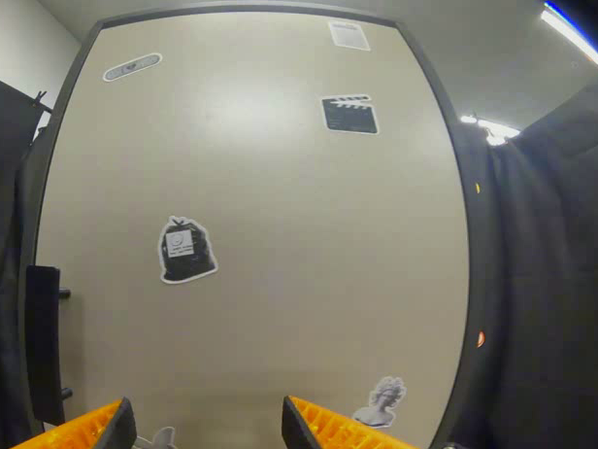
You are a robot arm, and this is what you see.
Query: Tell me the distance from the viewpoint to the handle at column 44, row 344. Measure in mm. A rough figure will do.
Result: 144 millimetres
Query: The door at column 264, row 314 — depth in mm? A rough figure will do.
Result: 203 millimetres
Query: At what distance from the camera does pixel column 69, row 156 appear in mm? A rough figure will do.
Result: 220 millimetres
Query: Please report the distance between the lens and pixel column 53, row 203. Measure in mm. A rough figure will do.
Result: 209 millimetres
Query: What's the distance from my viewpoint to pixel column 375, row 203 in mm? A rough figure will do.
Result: 226 millimetres
